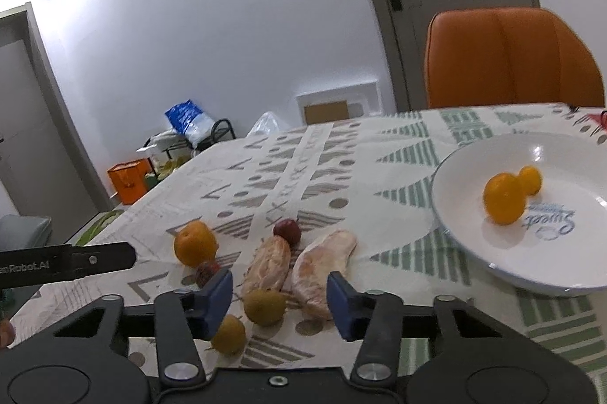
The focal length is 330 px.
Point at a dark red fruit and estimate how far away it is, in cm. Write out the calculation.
Location: (287, 228)
Opposite edges: (278, 222), (300, 238)
Span in pixels = sqrt((300 - 278)^2 + (238 - 222)^2) = 27 px
Physical span ≈ 2.4 cm
Depth = focal length * physical span / span in pixels = 330 * 2.4 / 27 = 29.3 cm
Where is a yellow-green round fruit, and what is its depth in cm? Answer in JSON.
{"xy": [265, 306], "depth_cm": 20.9}
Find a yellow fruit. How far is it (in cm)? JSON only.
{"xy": [505, 199], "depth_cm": 20.0}
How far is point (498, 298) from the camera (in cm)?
16.6
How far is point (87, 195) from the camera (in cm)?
254.8
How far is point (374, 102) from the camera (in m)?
1.613
